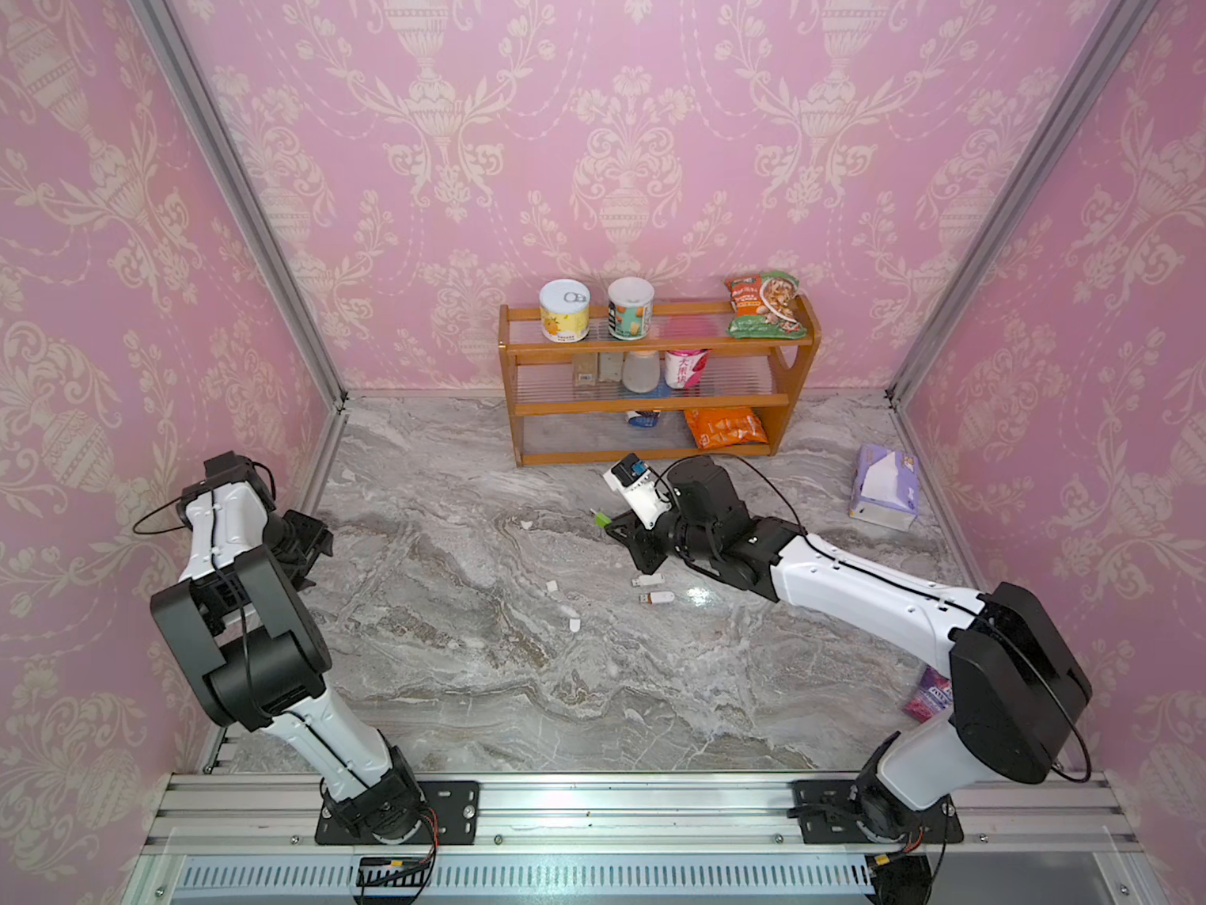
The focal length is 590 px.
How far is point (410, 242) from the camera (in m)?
0.996
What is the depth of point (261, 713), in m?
0.495
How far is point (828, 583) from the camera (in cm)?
55.4
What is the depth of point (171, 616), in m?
0.465
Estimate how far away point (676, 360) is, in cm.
96.9
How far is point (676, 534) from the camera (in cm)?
71.5
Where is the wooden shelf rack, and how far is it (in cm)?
(689, 387), 100.7 cm
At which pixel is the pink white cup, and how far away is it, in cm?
(685, 369), 98.4 cm
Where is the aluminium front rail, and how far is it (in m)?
(170, 811), 0.778 m
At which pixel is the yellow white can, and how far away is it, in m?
(565, 303), 0.866 m
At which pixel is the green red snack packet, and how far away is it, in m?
(765, 306), 0.889 m
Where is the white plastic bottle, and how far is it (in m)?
(641, 368), 1.007 m
